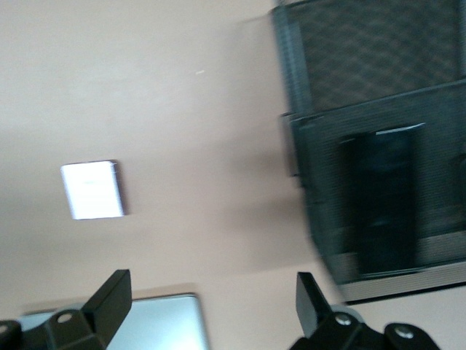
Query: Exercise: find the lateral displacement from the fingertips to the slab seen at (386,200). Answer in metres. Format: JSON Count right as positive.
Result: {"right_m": 0.168}
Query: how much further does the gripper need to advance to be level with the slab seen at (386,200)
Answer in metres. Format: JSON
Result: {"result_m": 0.125}
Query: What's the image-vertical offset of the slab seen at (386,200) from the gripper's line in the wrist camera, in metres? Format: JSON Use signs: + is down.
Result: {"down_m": -0.020}
